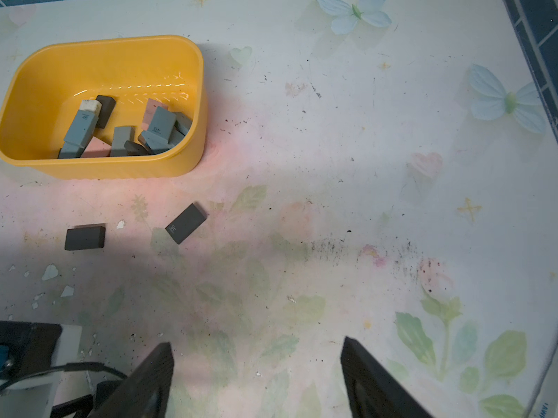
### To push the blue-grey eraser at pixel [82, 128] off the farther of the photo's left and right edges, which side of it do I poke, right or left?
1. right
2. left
2

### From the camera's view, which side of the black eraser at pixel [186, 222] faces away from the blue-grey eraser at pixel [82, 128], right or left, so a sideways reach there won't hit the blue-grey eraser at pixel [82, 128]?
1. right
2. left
1

